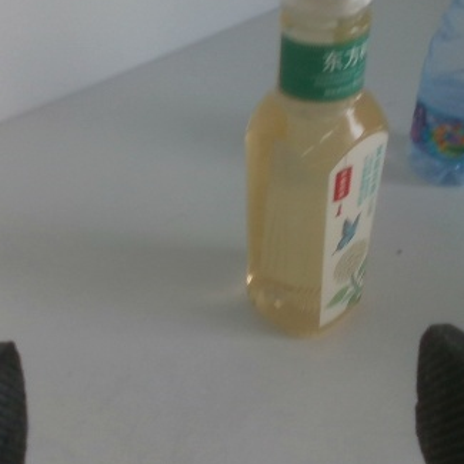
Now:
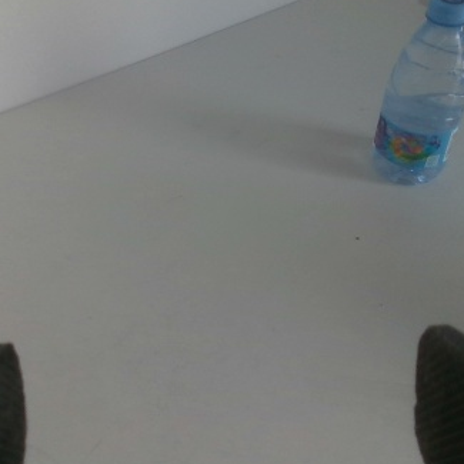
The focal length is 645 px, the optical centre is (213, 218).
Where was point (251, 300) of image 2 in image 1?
[275, 332]
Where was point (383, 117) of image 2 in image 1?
[421, 104]
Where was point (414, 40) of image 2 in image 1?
[455, 5]
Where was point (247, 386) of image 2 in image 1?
[276, 445]
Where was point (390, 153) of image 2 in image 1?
[432, 147]
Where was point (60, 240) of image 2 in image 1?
[37, 271]
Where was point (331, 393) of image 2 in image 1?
[388, 450]
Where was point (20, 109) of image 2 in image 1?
out of view
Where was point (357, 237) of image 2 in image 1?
[400, 249]
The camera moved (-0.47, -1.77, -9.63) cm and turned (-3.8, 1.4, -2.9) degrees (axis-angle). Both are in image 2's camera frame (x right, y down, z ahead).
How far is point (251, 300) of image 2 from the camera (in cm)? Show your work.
Same point in image 1: (275, 332)
Lens distortion: small
With the camera's turn undone = (275, 332) rotated by (3.8, -1.4, 2.9) degrees = (254, 291)
Shift in y = 291 - 300 = -9 px, too small to triangulate
Depth by eye ≈ 48.6 cm
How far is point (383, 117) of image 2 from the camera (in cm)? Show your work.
Same point in image 1: (421, 104)
Lens distortion: small
With the camera's turn undone = (421, 104) rotated by (3.8, -1.4, 2.9) degrees = (413, 71)
Shift in y = 71 - 117 = -46 px
Pixels from centre = 71 - 218 = -147 px
Depth = (focal length * move down - pixels from centre * move ahead) / shift = (645 * (-1.77) - (-147) * (-9.63)) / (-46) = (-1141.65 - 1415.61) / (-46) = -2557.26 / (-46) = 55.6 cm
